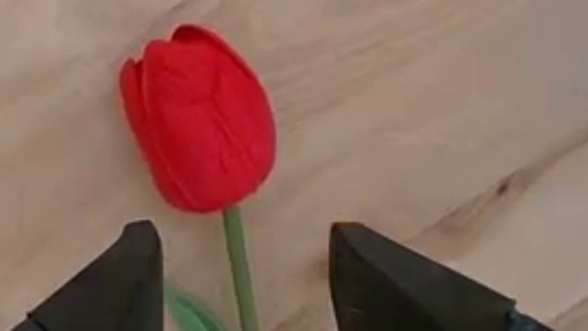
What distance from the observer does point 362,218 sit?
0.225m

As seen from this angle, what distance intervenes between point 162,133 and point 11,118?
0.047 metres

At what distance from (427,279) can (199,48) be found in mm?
106

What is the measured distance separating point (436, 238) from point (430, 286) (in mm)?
153

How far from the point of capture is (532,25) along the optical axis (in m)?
0.237

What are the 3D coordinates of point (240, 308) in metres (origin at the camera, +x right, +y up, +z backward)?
(-0.016, -0.042, -0.210)

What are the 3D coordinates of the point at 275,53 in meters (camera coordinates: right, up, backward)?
(-0.006, 0.033, -0.211)

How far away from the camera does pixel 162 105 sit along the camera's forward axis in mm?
174

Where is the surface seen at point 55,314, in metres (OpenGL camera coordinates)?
(-0.025, -0.016, -0.071)

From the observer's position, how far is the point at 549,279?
25.0 cm

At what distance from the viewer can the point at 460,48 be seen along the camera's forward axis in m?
0.230

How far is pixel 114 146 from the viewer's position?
0.198 m

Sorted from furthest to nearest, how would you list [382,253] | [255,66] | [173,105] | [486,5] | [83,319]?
[486,5] → [255,66] → [173,105] → [382,253] → [83,319]

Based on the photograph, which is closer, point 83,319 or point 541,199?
point 83,319

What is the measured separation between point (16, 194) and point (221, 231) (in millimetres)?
61

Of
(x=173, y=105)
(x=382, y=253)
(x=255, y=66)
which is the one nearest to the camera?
(x=382, y=253)

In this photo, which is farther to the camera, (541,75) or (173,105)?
(541,75)

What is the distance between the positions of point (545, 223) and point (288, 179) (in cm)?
9.0

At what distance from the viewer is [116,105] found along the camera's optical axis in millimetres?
197

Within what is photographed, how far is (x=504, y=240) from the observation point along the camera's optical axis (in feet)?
0.796

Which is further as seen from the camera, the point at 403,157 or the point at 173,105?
the point at 403,157

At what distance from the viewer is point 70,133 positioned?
0.193 metres

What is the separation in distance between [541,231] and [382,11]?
0.090 m
